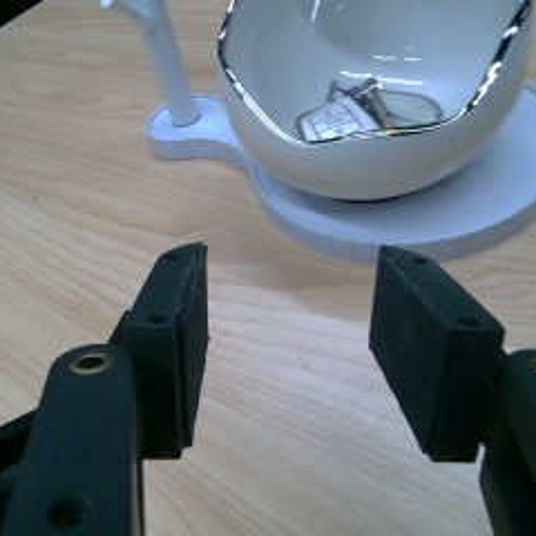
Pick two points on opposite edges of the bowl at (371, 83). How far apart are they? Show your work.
Physical span ≈ 12.1 cm
Opposite edges: (224, 100), (517, 100)
Span in the image = 517 − 224 = 293 px
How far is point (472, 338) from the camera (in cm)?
7.4
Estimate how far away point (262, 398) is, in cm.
20.3
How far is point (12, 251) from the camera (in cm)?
30.5
